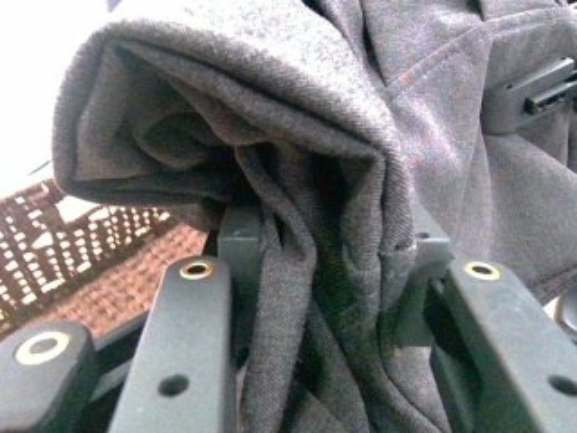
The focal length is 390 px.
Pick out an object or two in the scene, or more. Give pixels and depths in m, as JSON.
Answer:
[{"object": "grey cloth", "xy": [316, 136], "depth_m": 0.069}]

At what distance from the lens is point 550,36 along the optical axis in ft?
0.548

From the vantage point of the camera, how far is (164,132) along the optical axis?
86 millimetres

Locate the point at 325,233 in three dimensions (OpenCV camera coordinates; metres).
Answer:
(0.008, 0.004, 0.086)

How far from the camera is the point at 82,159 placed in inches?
3.18

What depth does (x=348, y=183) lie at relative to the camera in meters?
0.076

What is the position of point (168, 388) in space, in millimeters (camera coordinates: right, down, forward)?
(-16, 23, 53)

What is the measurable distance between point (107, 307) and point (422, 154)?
325 millimetres

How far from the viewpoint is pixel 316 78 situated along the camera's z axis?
6.6 centimetres

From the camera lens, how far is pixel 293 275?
0.083 m

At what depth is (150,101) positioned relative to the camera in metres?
0.077

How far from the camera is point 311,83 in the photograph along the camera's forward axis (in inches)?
2.56

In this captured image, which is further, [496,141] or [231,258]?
[496,141]

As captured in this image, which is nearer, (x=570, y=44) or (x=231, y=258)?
(x=231, y=258)

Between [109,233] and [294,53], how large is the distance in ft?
1.187

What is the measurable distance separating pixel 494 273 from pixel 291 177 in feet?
0.144

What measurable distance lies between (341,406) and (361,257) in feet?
0.119
